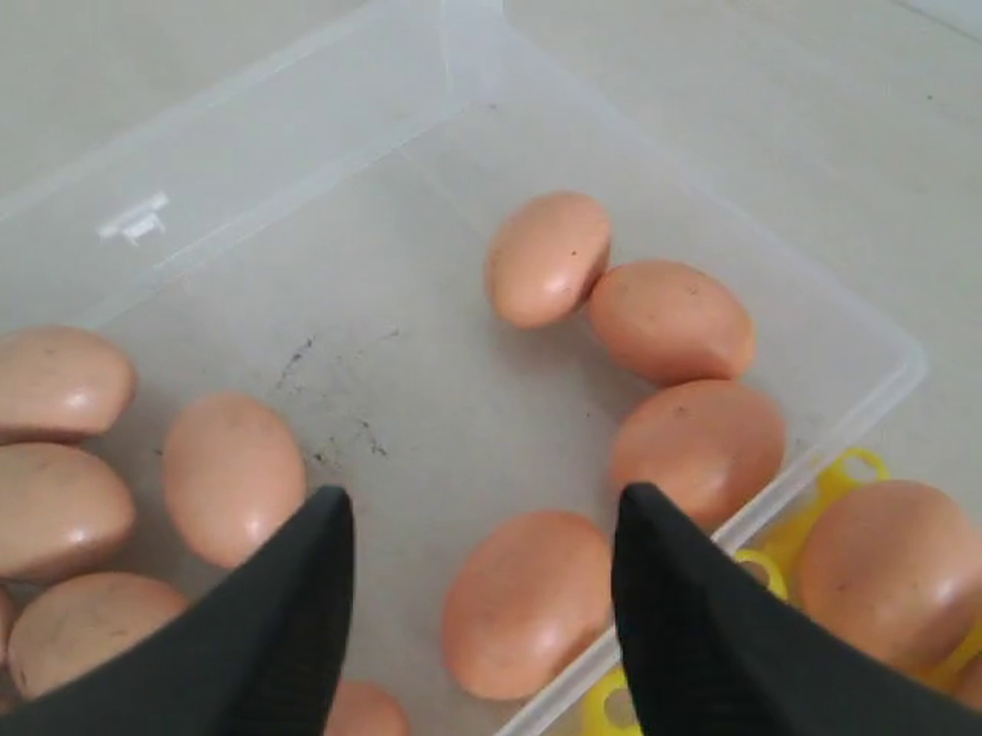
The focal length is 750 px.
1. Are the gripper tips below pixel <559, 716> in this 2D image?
No.
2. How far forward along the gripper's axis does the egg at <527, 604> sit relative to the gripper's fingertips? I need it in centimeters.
Something like 6.6 cm.
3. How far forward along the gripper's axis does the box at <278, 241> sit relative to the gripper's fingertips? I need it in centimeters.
Something like 22.3 cm.
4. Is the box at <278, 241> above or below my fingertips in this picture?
In the picture, the box at <278, 241> is above the fingertips.
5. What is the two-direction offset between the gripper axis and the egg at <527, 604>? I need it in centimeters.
Roughly 1.2 cm to the right and 6.8 cm down.
